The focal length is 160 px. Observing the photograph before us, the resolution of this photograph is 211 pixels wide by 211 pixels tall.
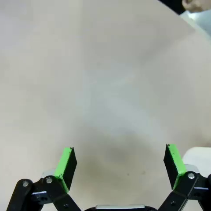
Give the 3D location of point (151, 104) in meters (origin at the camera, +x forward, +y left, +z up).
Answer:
(0.256, -0.076, 0.001)

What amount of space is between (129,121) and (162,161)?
0.089 m

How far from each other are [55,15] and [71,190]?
31.2 cm

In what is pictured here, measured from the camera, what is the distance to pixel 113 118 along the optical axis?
24.8cm

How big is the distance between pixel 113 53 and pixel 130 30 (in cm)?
6.0

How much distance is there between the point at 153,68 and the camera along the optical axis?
10.37 inches

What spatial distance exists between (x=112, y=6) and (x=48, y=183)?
309 millimetres

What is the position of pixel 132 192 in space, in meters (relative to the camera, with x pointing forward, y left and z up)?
(0.237, -0.043, -0.145)

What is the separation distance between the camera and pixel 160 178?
0.797ft

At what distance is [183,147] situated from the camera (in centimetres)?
25.3

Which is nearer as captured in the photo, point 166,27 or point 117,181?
point 117,181

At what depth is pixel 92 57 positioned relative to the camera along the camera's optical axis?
257 millimetres

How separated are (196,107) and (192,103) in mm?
13

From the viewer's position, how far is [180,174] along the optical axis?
9.5cm

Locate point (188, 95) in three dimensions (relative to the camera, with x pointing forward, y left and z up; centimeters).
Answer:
(26.4, -15.0, 1.8)

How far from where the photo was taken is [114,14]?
27.1 centimetres

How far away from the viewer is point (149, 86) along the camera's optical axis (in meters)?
0.259

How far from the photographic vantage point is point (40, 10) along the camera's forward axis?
260 mm

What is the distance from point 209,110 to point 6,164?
385mm

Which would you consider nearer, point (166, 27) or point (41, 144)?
point (41, 144)
